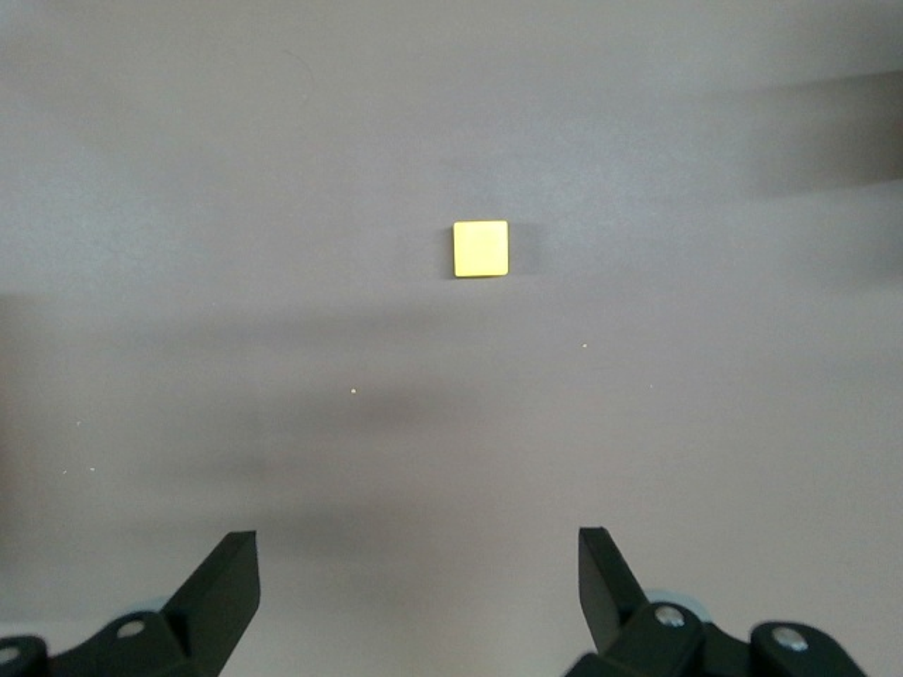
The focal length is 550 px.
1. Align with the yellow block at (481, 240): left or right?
right
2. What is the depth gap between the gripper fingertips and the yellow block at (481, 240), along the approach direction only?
around 0.354 m
